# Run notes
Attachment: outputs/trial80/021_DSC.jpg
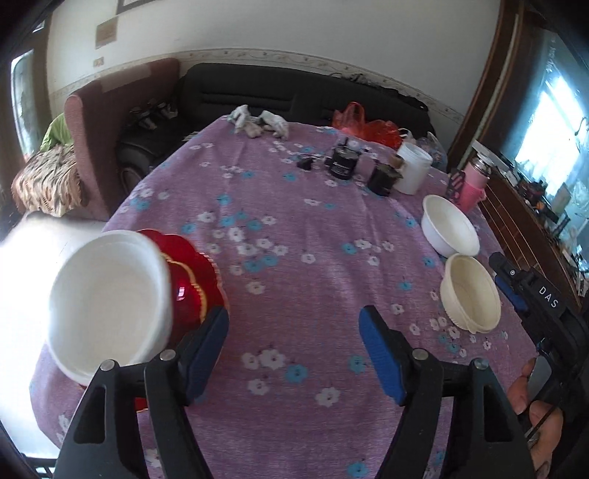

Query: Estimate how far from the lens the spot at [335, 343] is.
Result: ~9.4 in.
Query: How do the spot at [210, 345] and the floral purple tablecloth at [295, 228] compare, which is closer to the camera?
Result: The spot at [210, 345].
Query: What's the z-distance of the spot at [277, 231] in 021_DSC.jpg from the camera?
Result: ~13.2 in.
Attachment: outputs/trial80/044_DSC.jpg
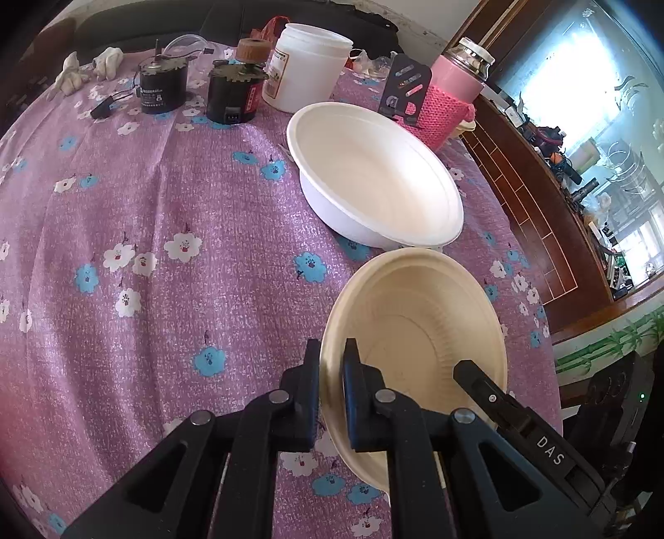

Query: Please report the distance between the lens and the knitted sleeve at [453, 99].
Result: ~8.6 in.
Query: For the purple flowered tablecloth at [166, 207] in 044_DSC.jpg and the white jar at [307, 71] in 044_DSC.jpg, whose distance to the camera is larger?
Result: The white jar.
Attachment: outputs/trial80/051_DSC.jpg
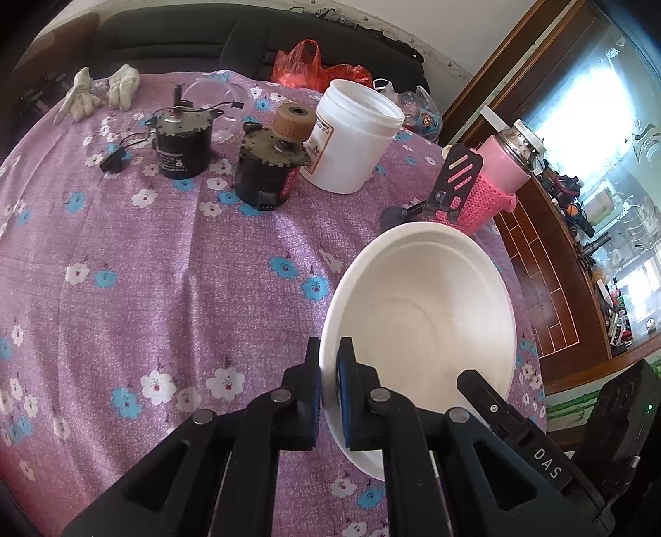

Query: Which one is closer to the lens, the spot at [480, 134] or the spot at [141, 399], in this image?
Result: The spot at [141, 399].
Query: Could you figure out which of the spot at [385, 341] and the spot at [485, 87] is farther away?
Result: The spot at [485, 87].
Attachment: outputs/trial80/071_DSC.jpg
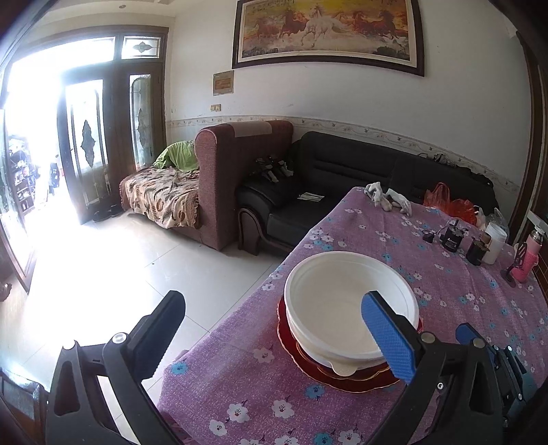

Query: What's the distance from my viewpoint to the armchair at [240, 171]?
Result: ~53.6 in.
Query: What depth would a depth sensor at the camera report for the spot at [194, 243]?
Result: ~65.4 in.
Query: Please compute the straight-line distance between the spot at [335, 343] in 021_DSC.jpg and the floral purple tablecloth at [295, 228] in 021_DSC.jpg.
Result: ~7.0 in.
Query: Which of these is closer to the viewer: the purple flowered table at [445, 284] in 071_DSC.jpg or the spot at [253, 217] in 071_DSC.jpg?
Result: The purple flowered table at [445, 284] in 071_DSC.jpg.
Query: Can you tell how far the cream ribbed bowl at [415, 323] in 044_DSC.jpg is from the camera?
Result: ~7.1 in.
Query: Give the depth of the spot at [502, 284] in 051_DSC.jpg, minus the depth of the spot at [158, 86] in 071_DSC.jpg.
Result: -80.4 in.
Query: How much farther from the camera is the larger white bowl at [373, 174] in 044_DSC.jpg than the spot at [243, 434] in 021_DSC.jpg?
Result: 2.6 in.
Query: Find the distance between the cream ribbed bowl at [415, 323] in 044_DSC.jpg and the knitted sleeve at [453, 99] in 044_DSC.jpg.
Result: ~10.1 in.
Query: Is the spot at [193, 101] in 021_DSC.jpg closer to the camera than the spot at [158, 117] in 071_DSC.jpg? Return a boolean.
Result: True
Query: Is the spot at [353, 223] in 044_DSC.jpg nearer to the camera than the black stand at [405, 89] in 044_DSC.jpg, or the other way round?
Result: The spot at [353, 223] in 044_DSC.jpg.
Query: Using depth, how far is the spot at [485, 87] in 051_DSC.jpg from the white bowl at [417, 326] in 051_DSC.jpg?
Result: ~61.3 in.
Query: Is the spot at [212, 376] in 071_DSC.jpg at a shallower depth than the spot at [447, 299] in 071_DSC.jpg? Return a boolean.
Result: True
